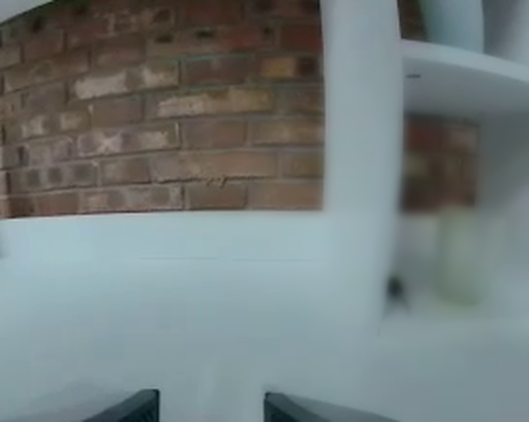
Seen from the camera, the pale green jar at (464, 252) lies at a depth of 294mm.
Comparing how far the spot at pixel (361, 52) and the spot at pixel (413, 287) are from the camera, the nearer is the spot at pixel (361, 52).
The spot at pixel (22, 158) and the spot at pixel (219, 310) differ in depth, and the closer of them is the spot at pixel (219, 310).
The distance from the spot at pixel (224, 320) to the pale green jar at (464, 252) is 270mm.
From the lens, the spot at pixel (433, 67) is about 235mm away.
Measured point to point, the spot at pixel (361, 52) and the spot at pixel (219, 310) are 309mm apart.
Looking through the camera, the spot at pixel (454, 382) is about 192mm away.
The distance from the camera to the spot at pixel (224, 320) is 291mm.
